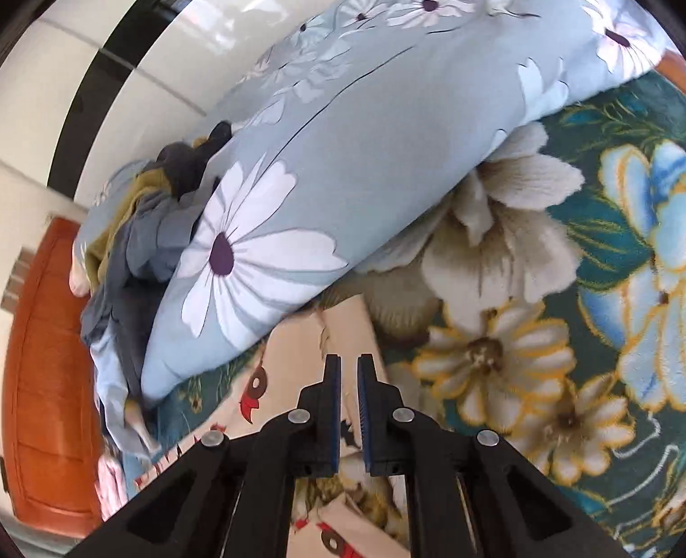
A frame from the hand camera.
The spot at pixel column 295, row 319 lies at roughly 22.8 cm from the camera.
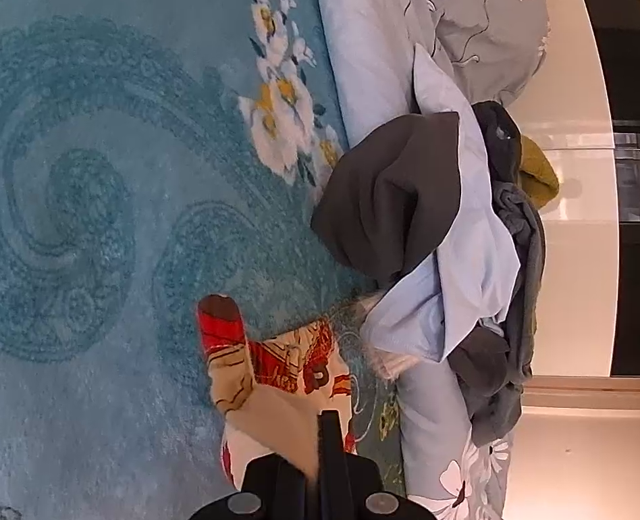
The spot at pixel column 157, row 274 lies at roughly 19.5 cm from the camera.
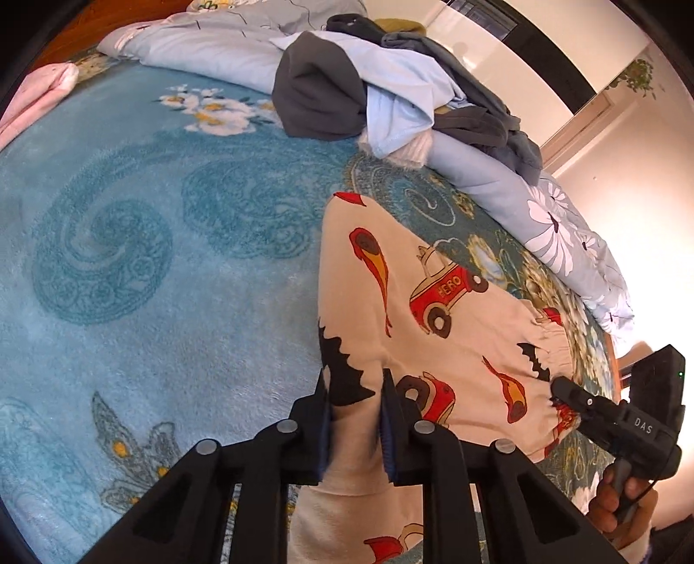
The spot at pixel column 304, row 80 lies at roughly 20.0 cm from the camera.
